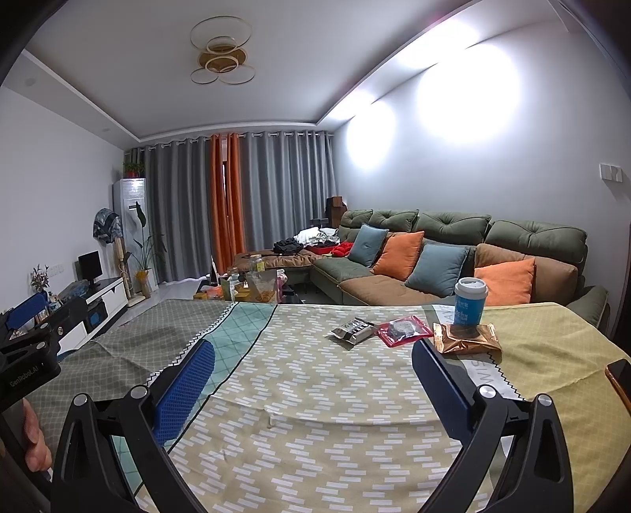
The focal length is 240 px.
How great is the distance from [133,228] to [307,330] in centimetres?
335.8

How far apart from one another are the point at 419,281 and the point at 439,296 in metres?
0.20

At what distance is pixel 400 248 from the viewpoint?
5.754 feet

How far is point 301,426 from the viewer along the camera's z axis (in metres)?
0.19

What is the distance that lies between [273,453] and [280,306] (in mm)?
297

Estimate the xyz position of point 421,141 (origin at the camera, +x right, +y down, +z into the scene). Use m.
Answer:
(1.024, -1.219, 1.859)

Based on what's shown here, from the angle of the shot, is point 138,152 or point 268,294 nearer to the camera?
point 268,294

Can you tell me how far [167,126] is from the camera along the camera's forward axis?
246.4 centimetres

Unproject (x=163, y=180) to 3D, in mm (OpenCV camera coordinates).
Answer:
(-2227, -1370, 2984)

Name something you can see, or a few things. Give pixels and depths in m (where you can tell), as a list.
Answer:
- red wrapper (404, 330): 0.341 m
- grey-black wrapper (352, 328): 0.353 m
- phone (619, 379)
- patterned tablecloth (316, 379): 0.262 m
- copper foil wrapper (467, 339): 0.271 m
- blue paper cup (469, 302): 0.312 m

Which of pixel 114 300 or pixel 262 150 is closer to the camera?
pixel 114 300

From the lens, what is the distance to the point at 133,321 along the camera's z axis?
39.7 cm

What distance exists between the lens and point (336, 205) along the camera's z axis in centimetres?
343.9

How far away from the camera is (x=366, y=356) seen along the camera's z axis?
29.9cm

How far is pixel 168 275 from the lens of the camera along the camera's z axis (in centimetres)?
322.4

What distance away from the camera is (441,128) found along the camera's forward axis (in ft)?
5.18

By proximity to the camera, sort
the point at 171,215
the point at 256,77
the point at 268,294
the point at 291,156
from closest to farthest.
1. the point at 268,294
2. the point at 256,77
3. the point at 171,215
4. the point at 291,156

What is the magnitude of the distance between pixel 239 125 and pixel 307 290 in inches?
100.94
